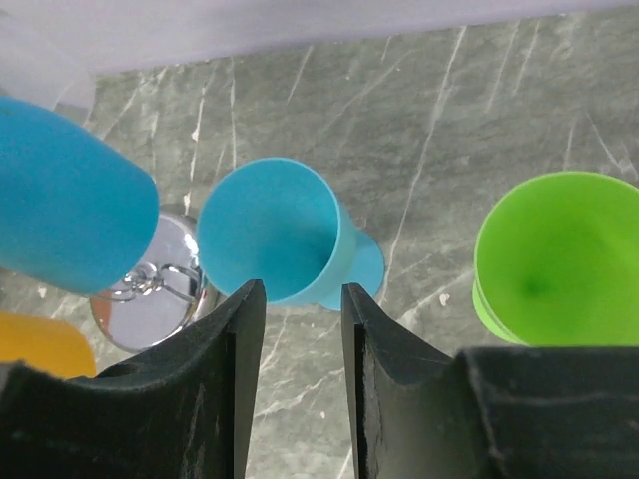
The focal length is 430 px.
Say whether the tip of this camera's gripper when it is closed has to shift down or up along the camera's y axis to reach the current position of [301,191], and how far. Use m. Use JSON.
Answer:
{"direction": "up", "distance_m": 0.048}

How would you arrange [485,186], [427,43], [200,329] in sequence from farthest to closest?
[427,43] → [485,186] → [200,329]

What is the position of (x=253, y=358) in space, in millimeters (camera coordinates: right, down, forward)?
(-19, 33, 121)

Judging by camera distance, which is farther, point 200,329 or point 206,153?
point 206,153

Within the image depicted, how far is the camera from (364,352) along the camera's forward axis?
8.3 cm

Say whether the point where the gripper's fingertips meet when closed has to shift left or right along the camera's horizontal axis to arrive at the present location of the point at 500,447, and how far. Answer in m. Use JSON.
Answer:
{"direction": "right", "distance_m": 0.018}

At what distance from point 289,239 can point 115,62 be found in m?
0.369

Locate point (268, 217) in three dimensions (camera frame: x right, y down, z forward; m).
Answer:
(-0.033, -0.015, 0.282)

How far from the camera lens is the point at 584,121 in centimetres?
35.1

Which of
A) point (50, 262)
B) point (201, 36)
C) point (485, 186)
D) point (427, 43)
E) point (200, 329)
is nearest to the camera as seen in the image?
point (200, 329)

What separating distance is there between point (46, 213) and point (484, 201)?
312 mm

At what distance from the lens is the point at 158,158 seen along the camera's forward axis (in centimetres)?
47.6

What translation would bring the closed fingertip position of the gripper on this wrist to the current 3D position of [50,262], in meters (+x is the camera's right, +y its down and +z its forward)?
(-0.118, -0.007, 0.049)

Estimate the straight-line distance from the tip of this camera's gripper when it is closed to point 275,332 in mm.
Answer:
257

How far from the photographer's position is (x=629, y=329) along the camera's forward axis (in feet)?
0.605

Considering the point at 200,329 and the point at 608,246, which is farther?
the point at 608,246

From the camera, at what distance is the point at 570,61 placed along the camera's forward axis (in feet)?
1.192

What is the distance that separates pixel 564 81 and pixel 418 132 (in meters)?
0.126

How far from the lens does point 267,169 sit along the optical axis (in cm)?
24.9

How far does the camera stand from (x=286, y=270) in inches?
11.76

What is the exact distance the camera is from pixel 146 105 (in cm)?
49.7

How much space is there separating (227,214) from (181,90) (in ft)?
0.966

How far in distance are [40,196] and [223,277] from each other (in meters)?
0.097

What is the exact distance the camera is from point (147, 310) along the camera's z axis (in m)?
0.418

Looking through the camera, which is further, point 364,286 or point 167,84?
point 167,84

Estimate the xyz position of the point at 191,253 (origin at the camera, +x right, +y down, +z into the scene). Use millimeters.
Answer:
(-123, 14, 414)

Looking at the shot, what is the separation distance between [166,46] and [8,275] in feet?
1.077
